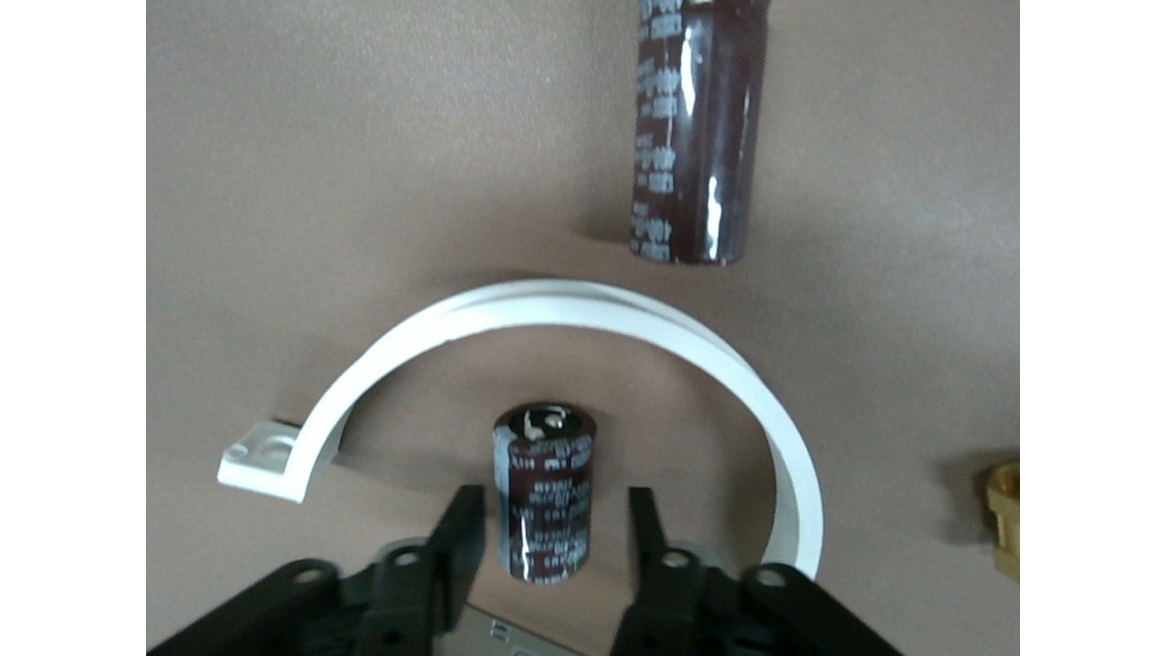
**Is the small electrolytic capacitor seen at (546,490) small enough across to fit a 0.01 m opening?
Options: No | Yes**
No

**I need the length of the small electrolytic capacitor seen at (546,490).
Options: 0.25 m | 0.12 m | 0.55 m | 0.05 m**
0.05 m

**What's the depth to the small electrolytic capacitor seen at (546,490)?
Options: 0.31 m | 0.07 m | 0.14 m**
0.14 m

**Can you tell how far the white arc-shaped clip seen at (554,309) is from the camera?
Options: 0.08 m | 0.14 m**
0.14 m

